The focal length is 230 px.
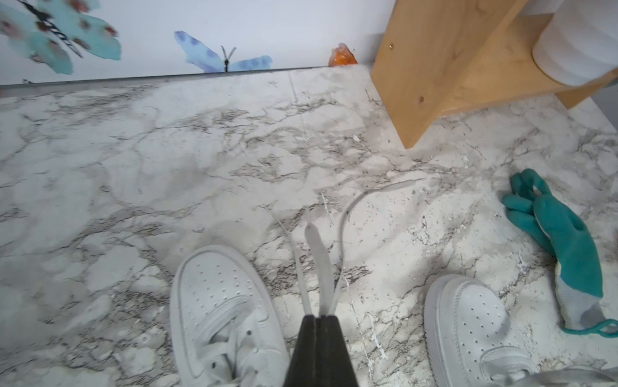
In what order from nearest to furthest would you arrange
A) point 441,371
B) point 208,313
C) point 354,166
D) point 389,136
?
point 208,313
point 441,371
point 354,166
point 389,136

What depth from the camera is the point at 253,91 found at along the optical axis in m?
0.368

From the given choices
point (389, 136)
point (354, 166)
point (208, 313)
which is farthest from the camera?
point (389, 136)

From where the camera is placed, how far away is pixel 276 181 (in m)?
0.313

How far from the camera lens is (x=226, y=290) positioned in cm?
20.7

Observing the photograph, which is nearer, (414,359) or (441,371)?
(441,371)

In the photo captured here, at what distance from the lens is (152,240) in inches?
10.73

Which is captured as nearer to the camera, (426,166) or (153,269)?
(153,269)

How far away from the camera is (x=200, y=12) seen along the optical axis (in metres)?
0.319

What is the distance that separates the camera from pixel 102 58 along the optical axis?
34.3 cm

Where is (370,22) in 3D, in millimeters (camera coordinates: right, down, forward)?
(101, -261, 371)

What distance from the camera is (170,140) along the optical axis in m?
0.323

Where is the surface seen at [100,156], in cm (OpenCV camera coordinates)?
(-27.2, -4.5, 30.7)

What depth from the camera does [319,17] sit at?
352 millimetres

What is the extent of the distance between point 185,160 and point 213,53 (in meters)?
0.174

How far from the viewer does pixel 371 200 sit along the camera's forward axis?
314mm

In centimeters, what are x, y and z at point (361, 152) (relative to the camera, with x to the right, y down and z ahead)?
(8.1, -5.7, 34.2)

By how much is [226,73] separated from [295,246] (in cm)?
30.0

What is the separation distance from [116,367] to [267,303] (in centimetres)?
16.5

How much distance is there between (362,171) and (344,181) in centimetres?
3.2

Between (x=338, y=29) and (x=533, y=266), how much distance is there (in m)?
0.437

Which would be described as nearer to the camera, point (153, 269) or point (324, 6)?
point (153, 269)
